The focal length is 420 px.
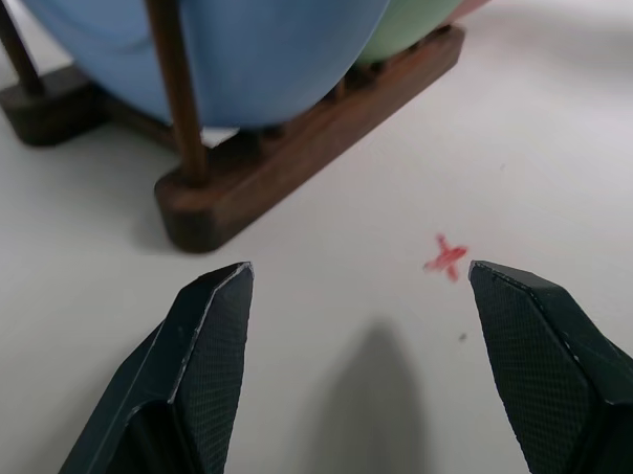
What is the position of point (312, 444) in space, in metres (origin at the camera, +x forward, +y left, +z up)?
(0.093, 0.001, -0.047)

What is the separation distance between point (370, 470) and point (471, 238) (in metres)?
0.086

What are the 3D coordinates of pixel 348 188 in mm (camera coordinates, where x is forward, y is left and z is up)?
(160, -12, 18)

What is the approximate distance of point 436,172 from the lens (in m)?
0.170

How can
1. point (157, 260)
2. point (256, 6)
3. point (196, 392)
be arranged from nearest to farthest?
point (196, 392)
point (256, 6)
point (157, 260)

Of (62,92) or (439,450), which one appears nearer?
(439,450)

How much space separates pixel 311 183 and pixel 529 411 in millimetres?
111

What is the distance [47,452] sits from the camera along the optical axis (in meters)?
0.088

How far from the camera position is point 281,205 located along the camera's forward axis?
152 mm

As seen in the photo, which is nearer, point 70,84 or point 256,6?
point 256,6

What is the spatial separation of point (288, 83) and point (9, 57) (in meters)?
0.119

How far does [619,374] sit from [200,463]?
65mm

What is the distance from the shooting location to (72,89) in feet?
0.553

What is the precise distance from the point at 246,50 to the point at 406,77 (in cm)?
11.8

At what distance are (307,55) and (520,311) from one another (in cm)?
7.7

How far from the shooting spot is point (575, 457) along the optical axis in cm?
6.1

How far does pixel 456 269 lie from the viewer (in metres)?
0.135

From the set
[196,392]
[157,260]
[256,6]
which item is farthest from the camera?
[157,260]

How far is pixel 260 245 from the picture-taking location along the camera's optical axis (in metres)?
0.138

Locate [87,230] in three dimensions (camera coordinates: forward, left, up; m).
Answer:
(0.134, 0.074, 0.002)

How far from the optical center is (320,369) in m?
0.107

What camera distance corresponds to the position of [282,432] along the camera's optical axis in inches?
3.70
